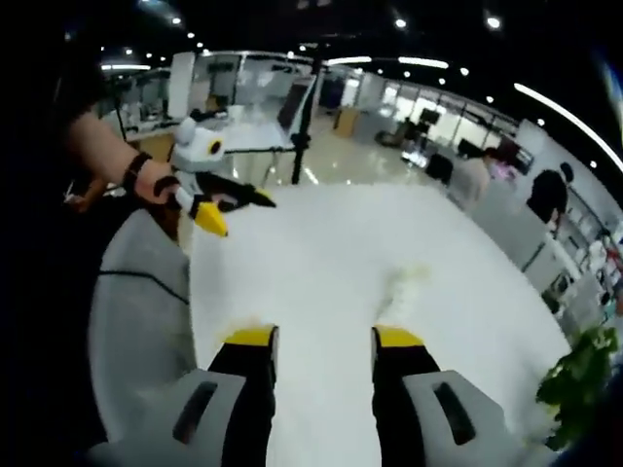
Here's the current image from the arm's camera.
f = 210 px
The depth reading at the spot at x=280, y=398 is 23.3 cm.
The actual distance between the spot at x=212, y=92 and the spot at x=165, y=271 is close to 615.8 cm.
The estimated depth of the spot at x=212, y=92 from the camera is 406.1 cm.
